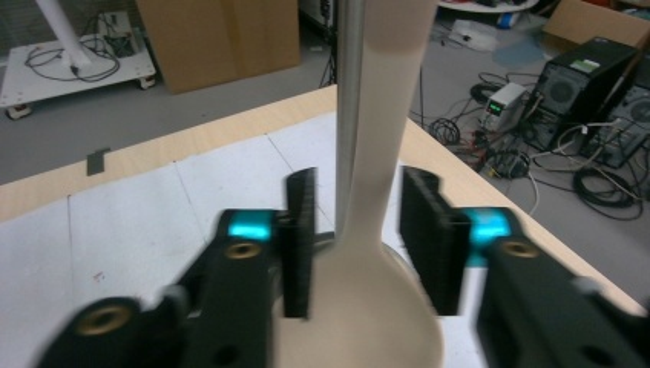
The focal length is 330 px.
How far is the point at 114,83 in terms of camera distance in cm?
163.2

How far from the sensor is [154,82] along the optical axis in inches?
69.18

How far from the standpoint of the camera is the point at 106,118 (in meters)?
1.585

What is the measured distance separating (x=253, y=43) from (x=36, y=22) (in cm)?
126.9

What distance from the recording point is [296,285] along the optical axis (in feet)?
0.258

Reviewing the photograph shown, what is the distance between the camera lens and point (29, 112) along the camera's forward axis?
1617mm

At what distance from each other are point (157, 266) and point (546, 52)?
101.19 inches

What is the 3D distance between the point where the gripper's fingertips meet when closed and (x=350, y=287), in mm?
52

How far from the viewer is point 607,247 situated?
1129 millimetres

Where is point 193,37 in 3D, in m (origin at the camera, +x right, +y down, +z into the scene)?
(-0.629, -0.702, 1.595)

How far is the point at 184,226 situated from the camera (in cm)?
36.2

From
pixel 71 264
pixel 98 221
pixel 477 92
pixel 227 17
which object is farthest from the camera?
pixel 477 92

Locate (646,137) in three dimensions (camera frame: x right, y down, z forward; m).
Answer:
(1.183, -0.170, 1.220)

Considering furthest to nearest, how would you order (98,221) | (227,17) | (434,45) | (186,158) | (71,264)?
1. (434,45)
2. (227,17)
3. (186,158)
4. (98,221)
5. (71,264)

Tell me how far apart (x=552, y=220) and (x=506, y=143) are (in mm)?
388

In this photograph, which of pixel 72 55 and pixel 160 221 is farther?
pixel 72 55

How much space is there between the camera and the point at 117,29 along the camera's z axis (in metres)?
1.759

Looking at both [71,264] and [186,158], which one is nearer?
[71,264]

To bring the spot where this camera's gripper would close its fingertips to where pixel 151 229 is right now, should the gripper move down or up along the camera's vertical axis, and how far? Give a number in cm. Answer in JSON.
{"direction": "down", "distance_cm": 4.3}

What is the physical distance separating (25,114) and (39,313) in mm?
1822

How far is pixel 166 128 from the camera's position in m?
1.546

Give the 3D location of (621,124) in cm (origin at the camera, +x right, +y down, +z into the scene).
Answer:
(111.0, -21.9, 123.7)

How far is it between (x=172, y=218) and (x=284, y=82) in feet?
5.197

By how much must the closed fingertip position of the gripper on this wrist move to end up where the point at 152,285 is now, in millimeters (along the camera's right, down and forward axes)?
(-172, 91, 201)

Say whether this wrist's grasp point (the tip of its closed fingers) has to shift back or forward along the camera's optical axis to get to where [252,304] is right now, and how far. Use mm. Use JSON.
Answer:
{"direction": "back", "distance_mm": 60}

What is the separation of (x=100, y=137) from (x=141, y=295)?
1488mm
